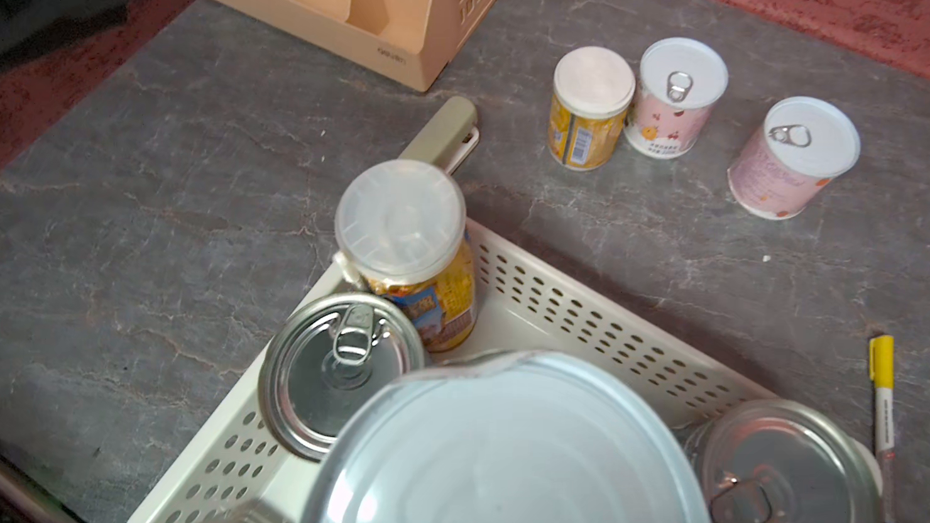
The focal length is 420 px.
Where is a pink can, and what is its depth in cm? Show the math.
Location: (804, 149)
Endpoints: (763, 125), (819, 190)
Size in pixels = √((819 − 763)² + (190 − 125)²) = 86 px
True size ≈ 6.6 cm
Distance = focal length × true size ÷ size in pixels = 420 × 6.6 ÷ 86 = 32.2 cm
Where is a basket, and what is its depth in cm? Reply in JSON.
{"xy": [389, 0], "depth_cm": 43.3}
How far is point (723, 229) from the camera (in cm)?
38.4
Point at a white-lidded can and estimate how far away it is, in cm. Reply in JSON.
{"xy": [682, 68], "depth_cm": 37.0}
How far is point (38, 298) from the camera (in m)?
0.351
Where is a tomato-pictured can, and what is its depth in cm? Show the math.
Location: (594, 76)
Endpoints: (552, 104), (624, 112)
Size in pixels = √((624 − 552)² + (112 − 104)²) = 72 px
True size ≈ 5.9 cm
Distance = focal length × true size ÷ size in pixels = 420 × 5.9 ÷ 72 = 34.4 cm
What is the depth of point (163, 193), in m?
0.388
